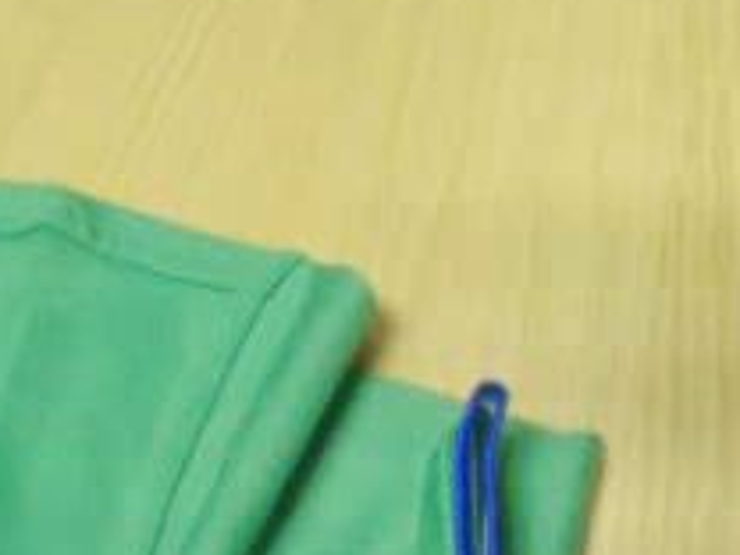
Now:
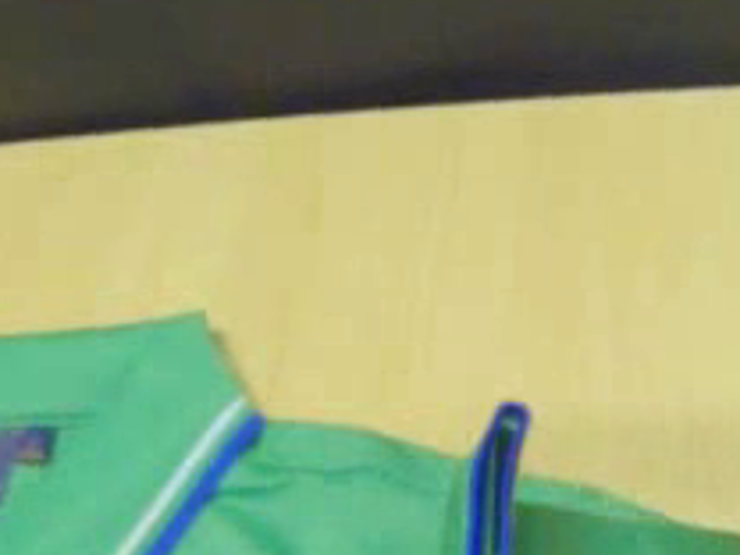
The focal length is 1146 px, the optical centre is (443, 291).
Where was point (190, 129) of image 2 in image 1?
out of view
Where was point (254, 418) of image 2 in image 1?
out of view
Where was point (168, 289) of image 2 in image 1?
out of view
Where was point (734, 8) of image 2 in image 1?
out of view
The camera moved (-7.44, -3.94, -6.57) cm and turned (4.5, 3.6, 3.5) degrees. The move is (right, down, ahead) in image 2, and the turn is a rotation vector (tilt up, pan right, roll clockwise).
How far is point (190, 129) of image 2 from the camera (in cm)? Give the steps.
Same point in image 1: out of view, so can't triangulate
Depth by eye ≈ 40.1 cm
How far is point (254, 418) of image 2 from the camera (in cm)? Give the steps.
Same point in image 1: out of view, so can't triangulate
Depth by eye ≈ 29.6 cm
